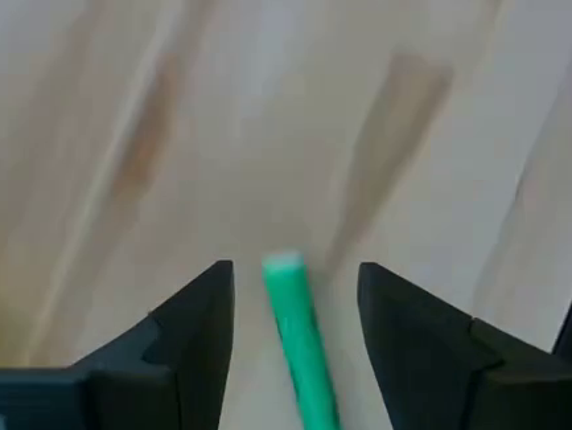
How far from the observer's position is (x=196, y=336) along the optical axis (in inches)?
2.60

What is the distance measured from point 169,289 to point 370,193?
0.101 metres

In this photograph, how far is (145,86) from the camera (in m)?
0.180

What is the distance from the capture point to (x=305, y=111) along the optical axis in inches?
7.57

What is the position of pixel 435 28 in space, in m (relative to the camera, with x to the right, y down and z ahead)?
(0.069, -0.086, 0.199)

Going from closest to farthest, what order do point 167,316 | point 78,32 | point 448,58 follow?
point 167,316 → point 78,32 → point 448,58

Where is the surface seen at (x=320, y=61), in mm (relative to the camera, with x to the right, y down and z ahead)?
(15, -69, 192)

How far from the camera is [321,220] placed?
197 millimetres

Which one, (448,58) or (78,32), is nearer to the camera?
(78,32)

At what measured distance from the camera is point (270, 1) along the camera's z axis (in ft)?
0.610

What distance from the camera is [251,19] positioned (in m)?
0.185

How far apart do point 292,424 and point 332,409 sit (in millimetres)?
24

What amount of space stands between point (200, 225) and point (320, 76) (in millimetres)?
86

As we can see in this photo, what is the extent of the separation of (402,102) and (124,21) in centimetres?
12.7

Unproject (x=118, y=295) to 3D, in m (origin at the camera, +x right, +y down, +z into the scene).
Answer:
(-0.074, 0.035, 0.185)

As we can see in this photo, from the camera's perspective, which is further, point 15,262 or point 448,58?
point 448,58

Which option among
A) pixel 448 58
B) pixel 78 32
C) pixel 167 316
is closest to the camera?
pixel 167 316

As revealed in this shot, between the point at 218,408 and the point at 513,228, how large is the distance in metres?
0.179

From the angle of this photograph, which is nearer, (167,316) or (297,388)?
(167,316)

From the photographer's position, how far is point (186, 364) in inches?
2.38

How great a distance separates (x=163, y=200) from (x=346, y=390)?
124 millimetres

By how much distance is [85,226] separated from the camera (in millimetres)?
180

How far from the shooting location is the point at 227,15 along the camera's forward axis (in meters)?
0.184
